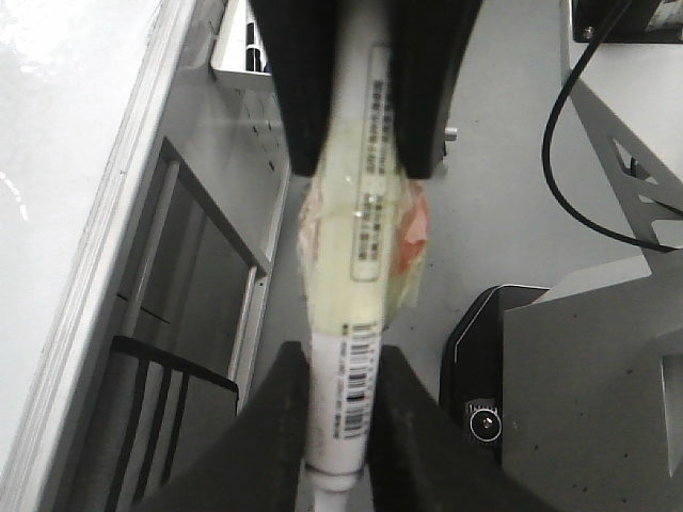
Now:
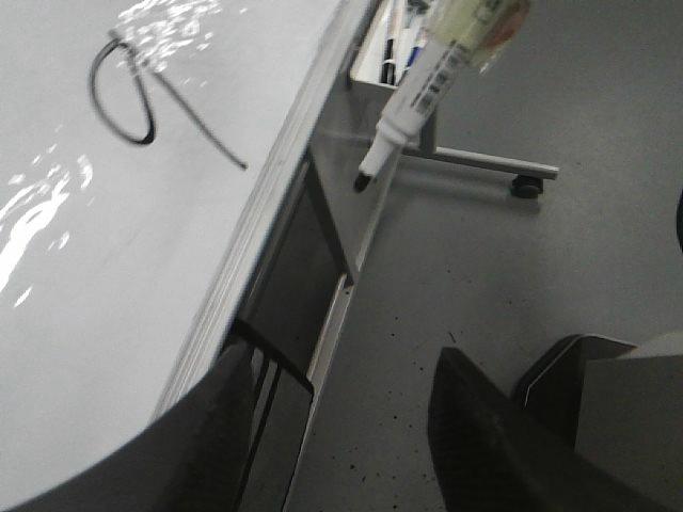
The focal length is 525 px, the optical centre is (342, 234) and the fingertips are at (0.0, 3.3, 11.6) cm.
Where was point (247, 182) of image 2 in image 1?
[84, 198]
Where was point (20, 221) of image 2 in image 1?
out of view
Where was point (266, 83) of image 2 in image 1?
[89, 90]
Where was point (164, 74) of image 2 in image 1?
out of view
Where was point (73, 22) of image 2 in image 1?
out of view
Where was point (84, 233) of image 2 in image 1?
out of view
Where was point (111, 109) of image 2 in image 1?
out of view
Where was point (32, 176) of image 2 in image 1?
out of view
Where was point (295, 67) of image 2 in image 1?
[122, 69]
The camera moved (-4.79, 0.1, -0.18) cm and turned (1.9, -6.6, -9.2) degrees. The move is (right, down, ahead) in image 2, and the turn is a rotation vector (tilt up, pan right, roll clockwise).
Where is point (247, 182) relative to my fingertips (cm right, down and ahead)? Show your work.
Same point in image 1: (84, 198)
Lens distortion: small
With the camera's turn undone = (84, 198) rotated by (-1.9, 6.6, 9.2) degrees = (163, 183)
Shift in x = 163 − 247 = -84 px
Pixels from centre = 163 − 342 = -179 px
Depth = (focal length × move right − pixels from centre × move ahead) ÷ shift = (525 × (-4.79) − (-179) × (-0.18)) ÷ (-84) = (-2514.75 − 32.22) ÷ (-84) = -2546.97 ÷ (-84) = 30.3 cm
Right of the camera = (x − centre x) × depth ÷ focal length = (247 − 342) × 30.3 ÷ 525 = -5.5 cm
Down from the camera = (y − centre y) × depth ÷ focal length = (182 − 234) × 30.3 ÷ 525 = -3.0 cm
Offset = (right, down, depth) − fingertips = (-5.5, -3.0, 30.3) − (0.0, 3.3, 11.6) = (-5.5, -6.3, 18.7) cm
Between the fingers? no
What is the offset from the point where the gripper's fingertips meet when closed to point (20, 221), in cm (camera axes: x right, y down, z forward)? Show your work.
Same point in image 1: out of view, so can't triangulate
Depth by eye ≈ 23.3 cm
Right of the camera ≈ -14.1 cm
Down from the camera ≈ -0.6 cm
Offset = (right, down, depth) − fingertips = (-14.1, -0.6, 23.3) − (0.0, 3.3, 11.6) = (-14.1, -3.9, 11.7) cm
Between the fingers? no
